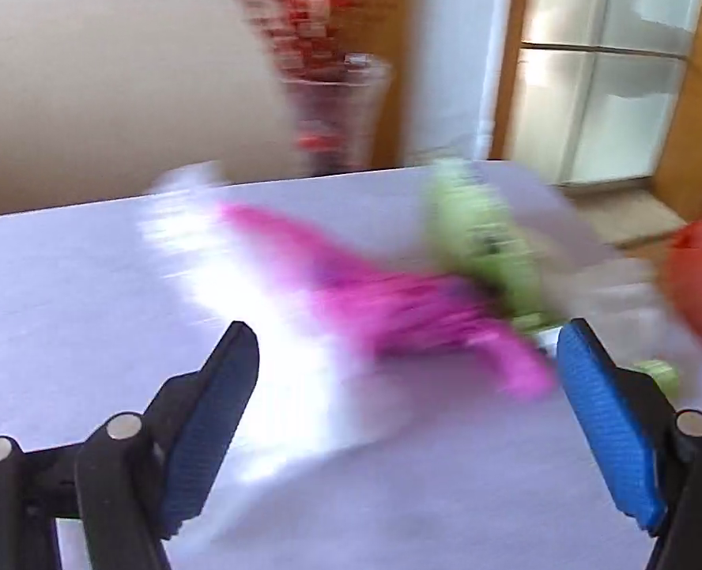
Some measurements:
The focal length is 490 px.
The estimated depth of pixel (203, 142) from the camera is 880 mm.
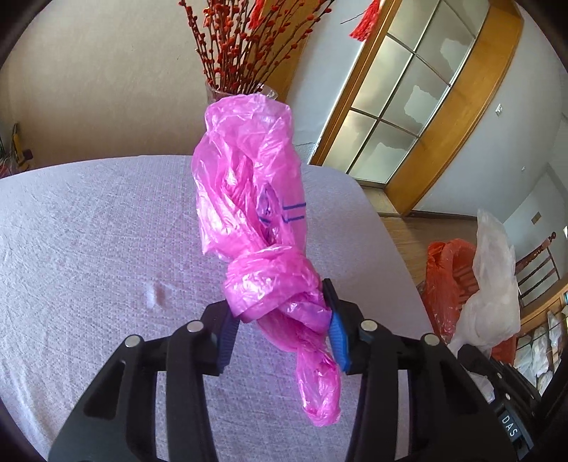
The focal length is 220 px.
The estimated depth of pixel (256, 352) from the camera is 126 mm.
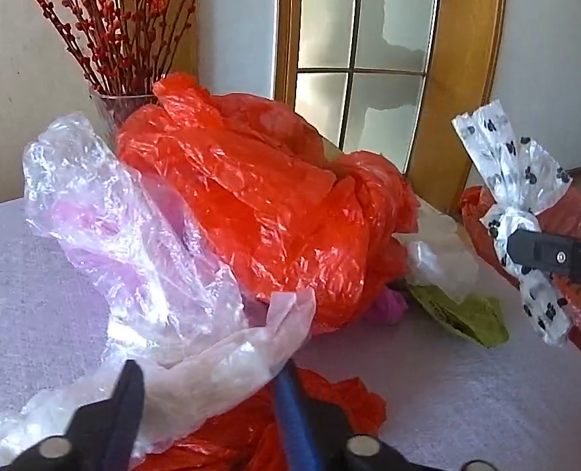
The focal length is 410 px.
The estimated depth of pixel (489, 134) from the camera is 214 mm.
